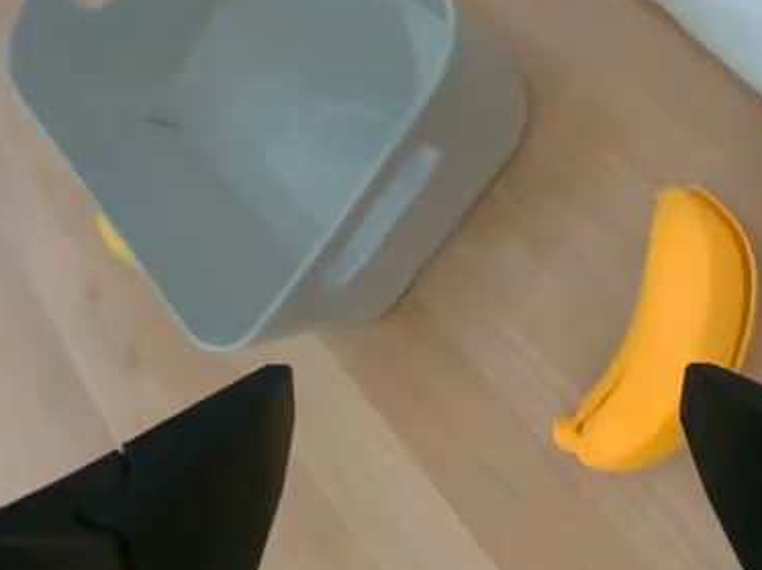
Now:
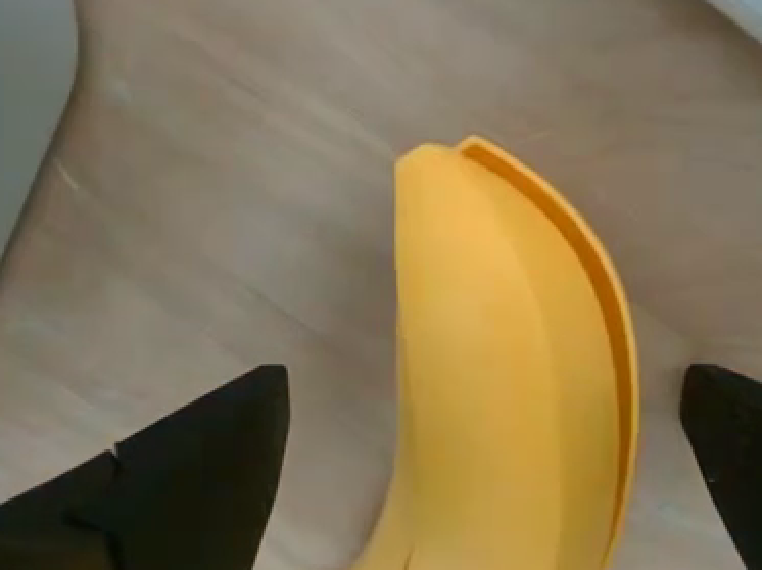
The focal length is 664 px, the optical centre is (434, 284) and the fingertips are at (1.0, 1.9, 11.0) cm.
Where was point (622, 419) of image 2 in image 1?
[742, 326]
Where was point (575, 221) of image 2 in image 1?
[741, 235]
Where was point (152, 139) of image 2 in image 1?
[547, 176]
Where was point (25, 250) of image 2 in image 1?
[472, 218]
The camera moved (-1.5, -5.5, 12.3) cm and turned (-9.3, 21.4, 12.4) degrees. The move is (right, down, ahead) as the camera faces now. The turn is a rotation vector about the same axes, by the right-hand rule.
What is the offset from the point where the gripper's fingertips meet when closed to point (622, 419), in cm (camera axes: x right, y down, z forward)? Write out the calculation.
Same point in image 1: (742, 326)
Lens distortion: small
Without the rotation = (742, 326) rotated by (9.3, -21.4, -12.4) degrees = (468, 183)
Disparity in y = 183 - 419 = -236 px
Pixels from centre = 183 - 284 = -101 px
Depth = (focal length * move down - pixels from centre * move ahead) / disparity = (664 * (-5.5) - (-101) * 12.3) / (-236) = (-3652 - (-1242.3)) / (-236) = -2409.7 / (-236) = 10.2 cm
Right of the camera = (x - centre x) * depth / focal length = (622 - 434) * 10.2 / 664 = 2.9 cm
Down from the camera = (y - centre y) * depth / focal length = (419 - 284) * 10.2 / 664 = 2.1 cm
From the fingertips = (right, down, depth) - fingertips = (2.9, 2.1, 10.2) - (1.0, 1.9, 11.0) = (1.9, 0.2, -0.8) cm
If I closed now, would that point be between the fingertips? yes
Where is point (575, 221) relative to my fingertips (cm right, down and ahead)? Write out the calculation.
Same point in image 1: (741, 235)
Lens distortion: small
Without the rotation = (741, 235) rotated by (9.3, -21.4, -12.4) degrees = (452, 98)
Disparity in x = 452 - 575 = -123 px
Pixels from centre = 452 - 434 = 18 px
Depth = (focal length * move right - pixels from centre * move ahead) / disparity = (664 * (-1.5) - 18 * 12.3) / (-123) = (-996 - 221.4) / (-123) = -1217.4 / (-123) = 9.9 cm
Right of the camera = (x - centre x) * depth / focal length = (575 - 434) * 9.9 / 664 = 2.1 cm
Down from the camera = (y - centre y) * depth / focal length = (221 - 284) * 9.9 / 664 = -0.9 cm
From the fingertips = (right, down, depth) - fingertips = (2.1, -0.9, 9.9) - (1.0, 1.9, 11.0) = (1.1, -2.8, -1.1) cm
If I closed now, would that point be between the fingertips? no
